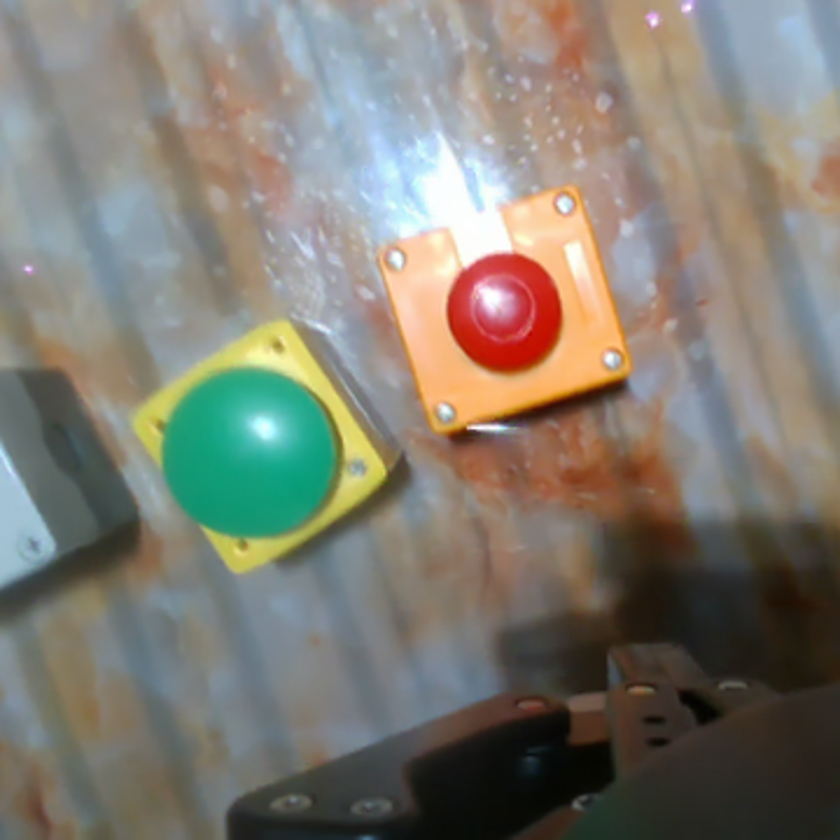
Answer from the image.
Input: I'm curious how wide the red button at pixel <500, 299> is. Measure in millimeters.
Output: about 39 millimeters
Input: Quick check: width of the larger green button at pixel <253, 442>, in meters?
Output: about 0.060 meters
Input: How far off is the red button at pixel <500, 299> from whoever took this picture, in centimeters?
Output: about 36.3 centimeters
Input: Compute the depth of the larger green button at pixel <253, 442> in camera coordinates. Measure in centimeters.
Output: about 36.1 centimeters
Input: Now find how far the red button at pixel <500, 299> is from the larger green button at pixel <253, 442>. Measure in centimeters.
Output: about 9.8 centimeters
